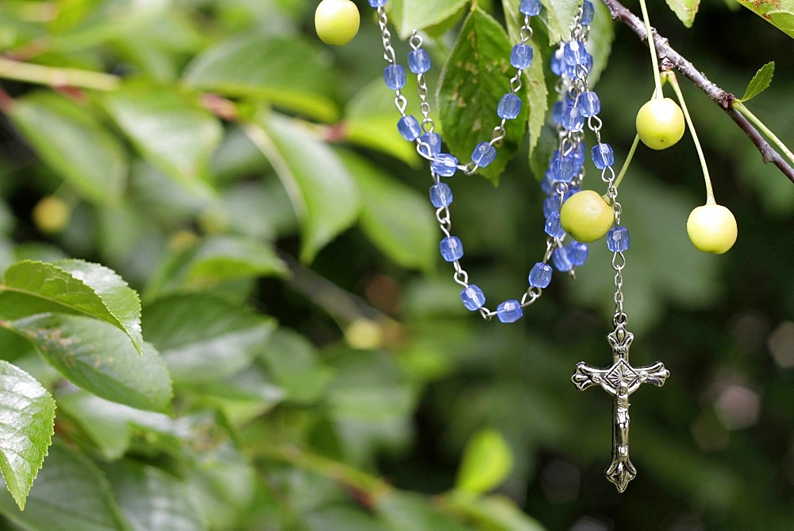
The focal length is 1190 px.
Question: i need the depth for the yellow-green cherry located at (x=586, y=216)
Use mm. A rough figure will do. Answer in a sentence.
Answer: The distance from the camera to the yellow-green cherry located at (x=586, y=216) comes out to 316 mm.

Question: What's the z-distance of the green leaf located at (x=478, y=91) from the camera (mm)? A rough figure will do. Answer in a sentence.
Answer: The camera is separated from the green leaf located at (x=478, y=91) by 341 mm.

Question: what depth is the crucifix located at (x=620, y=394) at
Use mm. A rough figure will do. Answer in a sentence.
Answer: The crucifix located at (x=620, y=394) appears at a camera distance of 338 mm.

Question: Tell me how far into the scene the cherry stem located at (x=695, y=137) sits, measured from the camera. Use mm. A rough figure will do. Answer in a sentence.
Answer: The depth of the cherry stem located at (x=695, y=137) is 304 mm.

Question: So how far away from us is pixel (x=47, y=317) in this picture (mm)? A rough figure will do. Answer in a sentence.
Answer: The estimated depth of pixel (x=47, y=317) from the camera is 342 mm.

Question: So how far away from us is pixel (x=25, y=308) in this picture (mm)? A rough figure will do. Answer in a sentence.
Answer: Pixel (x=25, y=308) appears at a camera distance of 337 mm.

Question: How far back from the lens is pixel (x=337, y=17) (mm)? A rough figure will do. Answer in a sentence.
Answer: The image puts pixel (x=337, y=17) at a depth of 321 mm.

